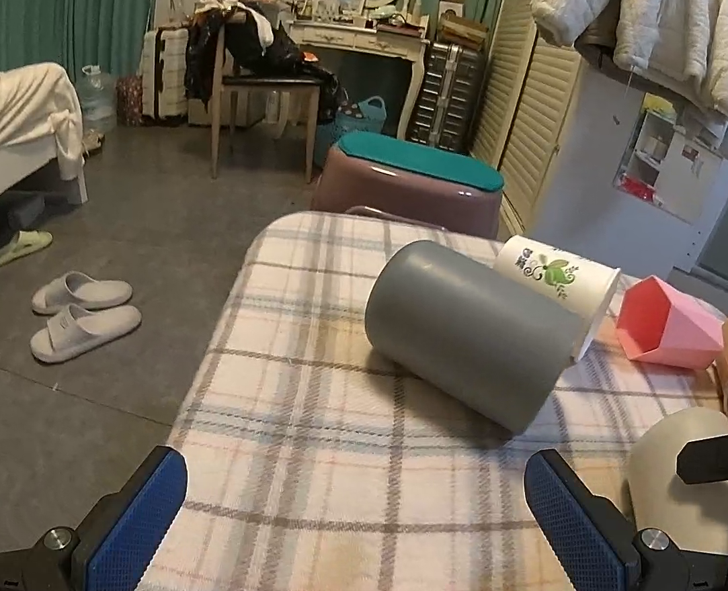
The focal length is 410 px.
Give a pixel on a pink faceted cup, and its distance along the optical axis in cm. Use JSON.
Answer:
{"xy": [666, 325], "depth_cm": 24.3}

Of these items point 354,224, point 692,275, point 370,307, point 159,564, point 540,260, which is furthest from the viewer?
point 692,275

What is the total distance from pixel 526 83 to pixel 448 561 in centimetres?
195.8

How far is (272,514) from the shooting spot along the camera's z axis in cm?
14.9

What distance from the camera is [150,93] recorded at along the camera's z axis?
2130 mm

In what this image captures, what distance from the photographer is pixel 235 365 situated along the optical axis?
0.696 feet

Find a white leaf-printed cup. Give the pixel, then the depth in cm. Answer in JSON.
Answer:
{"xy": [558, 285], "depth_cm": 24.4}

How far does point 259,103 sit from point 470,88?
1272 mm

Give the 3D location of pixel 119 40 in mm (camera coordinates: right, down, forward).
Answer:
(-1786, -1965, 2258)

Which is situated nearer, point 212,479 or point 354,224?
point 212,479

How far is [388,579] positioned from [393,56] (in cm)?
226.0

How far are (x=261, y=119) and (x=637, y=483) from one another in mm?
2705

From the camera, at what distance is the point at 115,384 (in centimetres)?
75.3

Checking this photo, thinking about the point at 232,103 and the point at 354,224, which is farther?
the point at 232,103

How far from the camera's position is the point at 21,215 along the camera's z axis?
1122mm

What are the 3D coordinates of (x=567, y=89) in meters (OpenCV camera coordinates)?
(0.654, -0.681, 1.108)

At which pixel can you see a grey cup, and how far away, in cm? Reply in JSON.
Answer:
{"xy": [464, 332], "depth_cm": 18.4}

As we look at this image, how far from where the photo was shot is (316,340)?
0.784ft

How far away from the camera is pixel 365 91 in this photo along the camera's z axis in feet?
7.330

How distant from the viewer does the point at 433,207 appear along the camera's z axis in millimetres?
658
